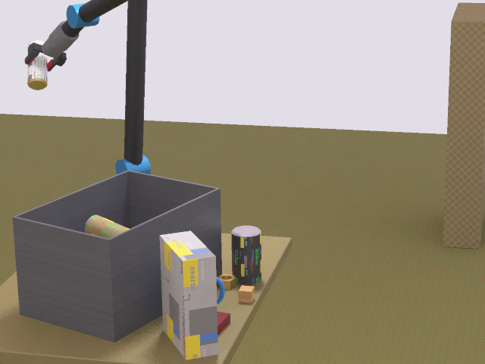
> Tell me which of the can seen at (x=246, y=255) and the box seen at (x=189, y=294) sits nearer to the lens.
box
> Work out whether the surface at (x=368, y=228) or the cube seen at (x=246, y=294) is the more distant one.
surface at (x=368, y=228)
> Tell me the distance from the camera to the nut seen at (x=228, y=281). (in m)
2.71
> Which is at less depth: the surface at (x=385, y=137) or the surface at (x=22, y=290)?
surface at (x=22, y=290)
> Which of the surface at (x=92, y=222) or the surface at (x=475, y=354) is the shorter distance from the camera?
surface at (x=92, y=222)
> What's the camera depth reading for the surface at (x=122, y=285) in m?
2.45
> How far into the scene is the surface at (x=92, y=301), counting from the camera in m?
2.47
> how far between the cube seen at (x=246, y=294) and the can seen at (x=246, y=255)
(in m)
0.11
